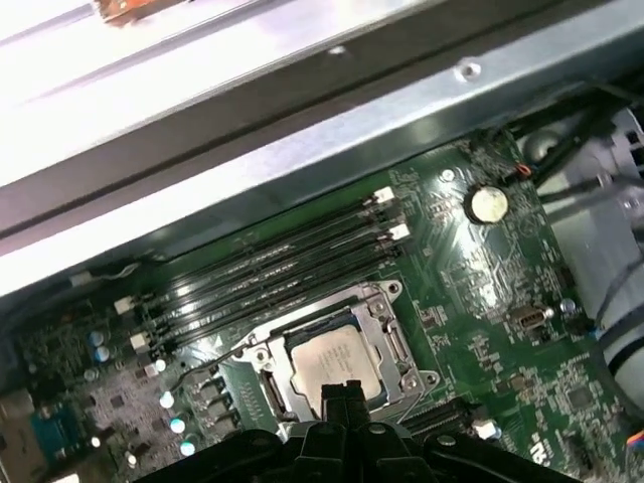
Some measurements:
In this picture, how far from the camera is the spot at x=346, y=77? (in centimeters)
7.3 cm.
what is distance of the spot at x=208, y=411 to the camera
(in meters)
0.218 m.
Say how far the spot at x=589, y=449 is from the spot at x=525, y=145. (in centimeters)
18.0 cm.
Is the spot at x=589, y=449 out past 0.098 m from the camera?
Yes.
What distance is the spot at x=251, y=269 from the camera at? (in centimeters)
22.1 cm.
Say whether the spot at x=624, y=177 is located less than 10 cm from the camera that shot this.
No.
